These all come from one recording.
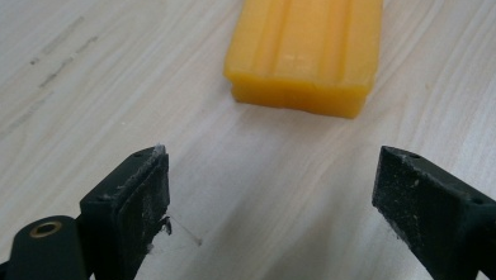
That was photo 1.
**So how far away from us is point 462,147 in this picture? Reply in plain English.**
The z-distance from the camera to point 462,147 is 13 centimetres.

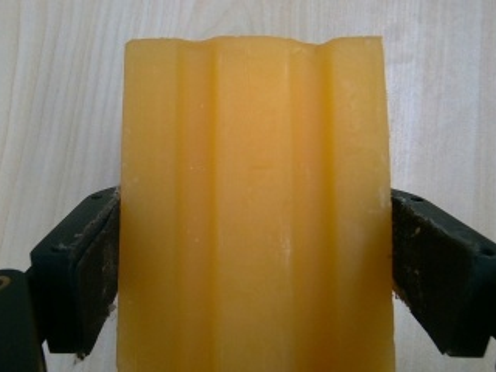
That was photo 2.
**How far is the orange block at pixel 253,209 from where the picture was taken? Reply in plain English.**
In this image, the depth of the orange block at pixel 253,209 is roughly 8 centimetres.

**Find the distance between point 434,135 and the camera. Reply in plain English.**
The camera sees point 434,135 at a depth of 18 centimetres.

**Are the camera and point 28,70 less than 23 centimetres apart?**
yep

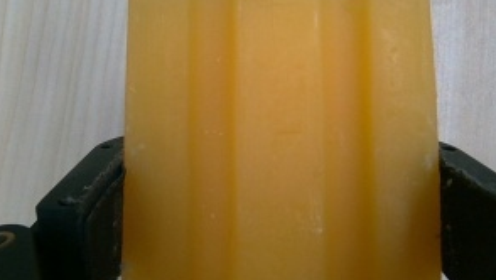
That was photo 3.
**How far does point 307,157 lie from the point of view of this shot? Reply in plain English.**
Point 307,157 is at a depth of 8 centimetres.

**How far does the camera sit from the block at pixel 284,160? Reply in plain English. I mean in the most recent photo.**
The block at pixel 284,160 lies at roughly 8 centimetres from the camera.

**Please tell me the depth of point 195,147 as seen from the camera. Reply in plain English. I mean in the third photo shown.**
The distance from the camera to point 195,147 is 8 centimetres.

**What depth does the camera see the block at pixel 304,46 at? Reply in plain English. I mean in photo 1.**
The camera's distance to the block at pixel 304,46 comes out to 13 centimetres.

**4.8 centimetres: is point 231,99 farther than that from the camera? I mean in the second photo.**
yep

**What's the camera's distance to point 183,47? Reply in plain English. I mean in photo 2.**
The photo places point 183,47 at a depth of 8 centimetres.

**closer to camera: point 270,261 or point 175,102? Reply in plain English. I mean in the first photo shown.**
Of point 270,261 and point 175,102, the one in front from the camera's view is point 270,261.

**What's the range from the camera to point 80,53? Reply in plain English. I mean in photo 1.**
From the lens, point 80,53 is about 20 centimetres away.

